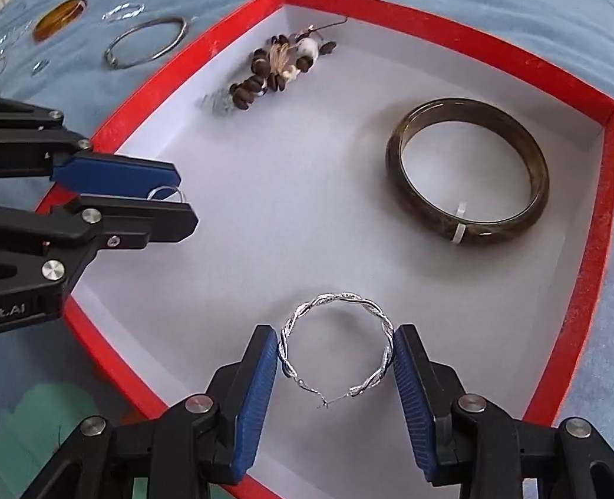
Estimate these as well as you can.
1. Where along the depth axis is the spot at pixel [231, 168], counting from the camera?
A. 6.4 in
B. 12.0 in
A
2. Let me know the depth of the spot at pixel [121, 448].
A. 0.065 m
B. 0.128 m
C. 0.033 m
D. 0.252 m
A
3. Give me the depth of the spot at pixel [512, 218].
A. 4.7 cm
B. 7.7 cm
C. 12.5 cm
C
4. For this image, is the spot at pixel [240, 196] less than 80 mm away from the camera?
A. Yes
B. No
B
